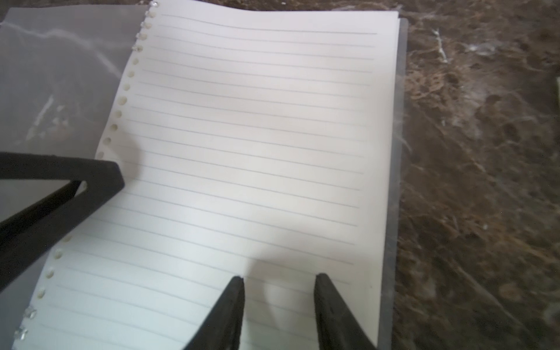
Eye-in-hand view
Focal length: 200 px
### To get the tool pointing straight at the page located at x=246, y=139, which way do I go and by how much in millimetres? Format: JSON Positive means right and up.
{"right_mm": -21, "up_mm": 52}

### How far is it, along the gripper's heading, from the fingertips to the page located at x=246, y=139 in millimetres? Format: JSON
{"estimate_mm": 53}

